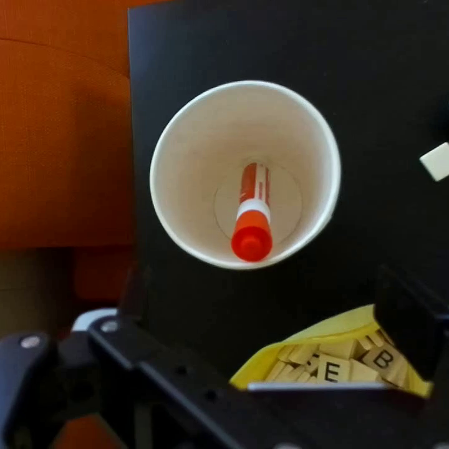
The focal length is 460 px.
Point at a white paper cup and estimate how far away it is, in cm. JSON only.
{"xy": [250, 122], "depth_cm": 24.6}
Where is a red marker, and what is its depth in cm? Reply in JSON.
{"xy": [250, 244], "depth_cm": 20.0}
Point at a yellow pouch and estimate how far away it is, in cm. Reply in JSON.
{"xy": [350, 325], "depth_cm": 26.9}
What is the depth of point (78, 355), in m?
0.114
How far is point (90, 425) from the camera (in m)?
0.506
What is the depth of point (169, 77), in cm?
34.9
